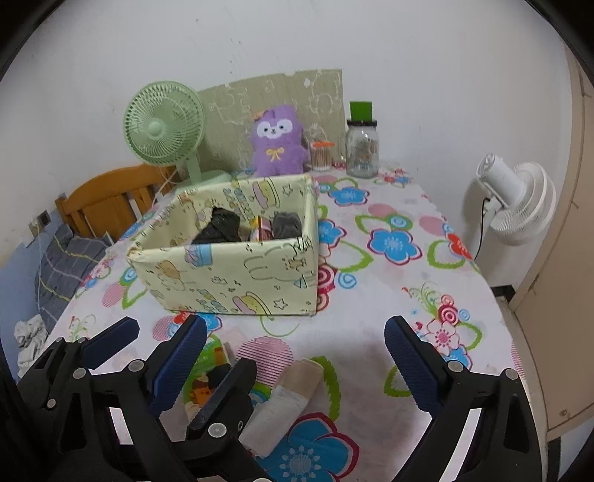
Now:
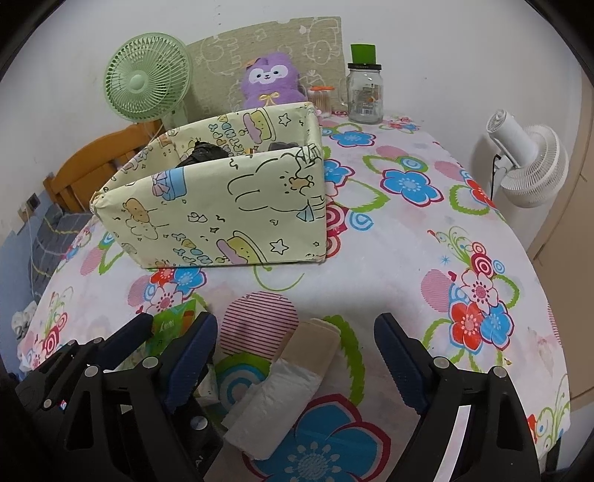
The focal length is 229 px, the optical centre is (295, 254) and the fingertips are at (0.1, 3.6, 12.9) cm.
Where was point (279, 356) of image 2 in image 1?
[278, 384]
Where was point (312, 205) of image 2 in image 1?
[305, 277]
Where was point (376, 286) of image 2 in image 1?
[355, 334]
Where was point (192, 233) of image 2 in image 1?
[213, 290]
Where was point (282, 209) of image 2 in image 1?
[283, 279]
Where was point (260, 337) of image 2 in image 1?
[264, 370]
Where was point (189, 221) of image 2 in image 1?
[212, 282]
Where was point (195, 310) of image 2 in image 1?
[222, 348]
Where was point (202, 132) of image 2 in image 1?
[217, 194]
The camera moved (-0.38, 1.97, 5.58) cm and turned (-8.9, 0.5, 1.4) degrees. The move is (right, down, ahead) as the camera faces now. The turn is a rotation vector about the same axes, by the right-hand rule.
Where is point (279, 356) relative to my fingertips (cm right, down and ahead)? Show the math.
Match in image 1: (278, 384)
Lens distortion: too large to triangulate
Depth ≈ 13.8 cm
Right of the camera ≈ -1.0 cm
Down from the camera ≈ 6.6 cm
From the fingertips = (right, down, depth) − fingertips = (-1.0, 6.6, 13.8) − (0.1, 3.6, 12.9) = (-1.1, 3.0, 0.9) cm
Is that point where the fingertips would close? no
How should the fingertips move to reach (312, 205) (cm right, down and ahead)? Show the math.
Match in image 1: (305, 277)
Lens distortion: small
Corrected for the turn = (305, 277) rotated by (8.9, -0.5, -1.4) degrees = (303, 241)
Shift in y = 241 − 205 = 36 px
Pixels from centre = 241 − 254 = -13 px
Depth = (focal length × move down − pixels from centre × move ahead) / shift = (229 × 1.97 − (-13) × 5.58) / 36 = (451.13 − (-72.54)) / 36 = 523.67 / 36 = 14.5 cm
Right of the camera = (x − centre x) × depth / focal length = (312 − 295) × 14.5 / 229 = 1.1 cm
Down from the camera = (y − centre y) × depth / focal length = (205 − 254) × 14.5 / 229 = -3.1 cm
From the fingertips = (right, down, depth) − fingertips = (1.1, -3.1, 14.5) − (0.1, 3.6, 12.9) = (1.0, -6.7, 1.6) cm
Is that point where the fingertips would close? no
